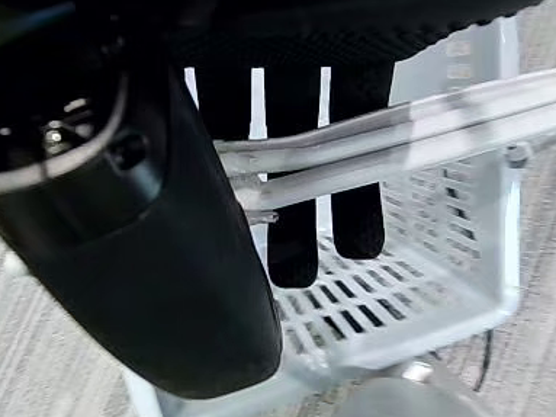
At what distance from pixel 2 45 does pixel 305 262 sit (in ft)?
0.312

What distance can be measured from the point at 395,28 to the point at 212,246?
1.56 inches

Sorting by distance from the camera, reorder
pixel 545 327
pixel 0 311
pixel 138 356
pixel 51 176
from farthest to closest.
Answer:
pixel 0 311, pixel 545 327, pixel 138 356, pixel 51 176

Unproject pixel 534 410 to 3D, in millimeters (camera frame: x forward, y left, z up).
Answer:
(563, -321, -253)

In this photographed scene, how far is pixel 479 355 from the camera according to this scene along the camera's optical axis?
1.900 feet

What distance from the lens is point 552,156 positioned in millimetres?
601

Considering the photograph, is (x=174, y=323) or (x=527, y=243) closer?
(x=174, y=323)

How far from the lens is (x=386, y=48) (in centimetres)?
7.0

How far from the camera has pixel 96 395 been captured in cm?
64.4

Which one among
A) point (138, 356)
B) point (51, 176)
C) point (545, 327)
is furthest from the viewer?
point (545, 327)

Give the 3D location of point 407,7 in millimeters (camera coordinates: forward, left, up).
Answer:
(56, -16, 26)

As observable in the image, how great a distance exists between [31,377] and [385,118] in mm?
749

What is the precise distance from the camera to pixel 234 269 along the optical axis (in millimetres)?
68

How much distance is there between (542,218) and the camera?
590mm

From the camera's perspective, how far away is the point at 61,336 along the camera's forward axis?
0.666 m

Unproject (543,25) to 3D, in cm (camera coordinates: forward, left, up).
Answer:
(61.4, -36.3, 25.1)

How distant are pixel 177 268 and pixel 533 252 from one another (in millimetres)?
632

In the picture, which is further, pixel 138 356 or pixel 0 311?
pixel 0 311

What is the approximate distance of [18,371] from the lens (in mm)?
668

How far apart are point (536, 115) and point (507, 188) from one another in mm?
194

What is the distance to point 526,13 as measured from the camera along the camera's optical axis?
61.3cm

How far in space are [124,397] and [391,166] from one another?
661 millimetres
